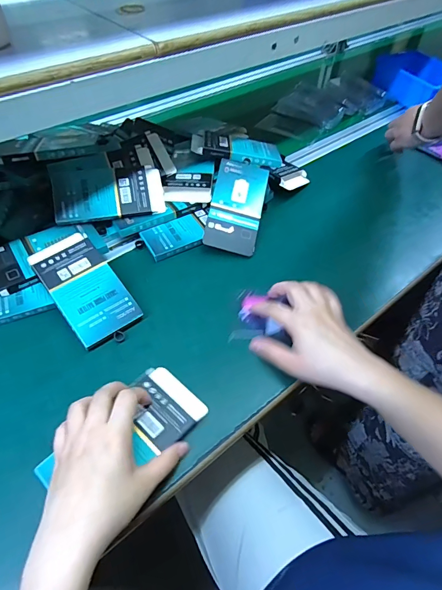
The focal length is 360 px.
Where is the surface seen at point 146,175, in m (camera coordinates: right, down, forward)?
(-0.112, -0.179, 0.538)

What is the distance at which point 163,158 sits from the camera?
1.900ft

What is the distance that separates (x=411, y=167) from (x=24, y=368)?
2.465 feet

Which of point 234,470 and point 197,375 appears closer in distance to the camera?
point 197,375

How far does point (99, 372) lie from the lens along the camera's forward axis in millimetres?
409

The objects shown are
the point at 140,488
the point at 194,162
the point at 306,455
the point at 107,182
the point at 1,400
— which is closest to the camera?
the point at 140,488

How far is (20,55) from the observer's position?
0.41 metres

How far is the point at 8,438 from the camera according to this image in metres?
0.36

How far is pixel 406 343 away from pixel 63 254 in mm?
572

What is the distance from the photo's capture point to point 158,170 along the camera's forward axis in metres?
0.55

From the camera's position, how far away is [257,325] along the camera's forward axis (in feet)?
1.48

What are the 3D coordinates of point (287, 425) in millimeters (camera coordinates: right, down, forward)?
(201, 395, 1083)

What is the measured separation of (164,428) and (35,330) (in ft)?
0.69

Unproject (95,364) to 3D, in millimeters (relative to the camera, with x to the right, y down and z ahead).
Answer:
(-145, 80, 416)

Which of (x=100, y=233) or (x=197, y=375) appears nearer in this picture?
(x=197, y=375)

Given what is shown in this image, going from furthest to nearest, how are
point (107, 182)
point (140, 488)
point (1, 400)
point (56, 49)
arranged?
point (107, 182) > point (56, 49) > point (1, 400) > point (140, 488)

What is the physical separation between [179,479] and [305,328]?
0.20 metres

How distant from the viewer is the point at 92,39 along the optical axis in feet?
1.50

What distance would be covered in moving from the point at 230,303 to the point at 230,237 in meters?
0.11

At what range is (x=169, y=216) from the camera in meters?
0.54

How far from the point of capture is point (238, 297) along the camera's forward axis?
47.4 cm

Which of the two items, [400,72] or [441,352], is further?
[400,72]

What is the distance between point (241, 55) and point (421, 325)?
507 mm
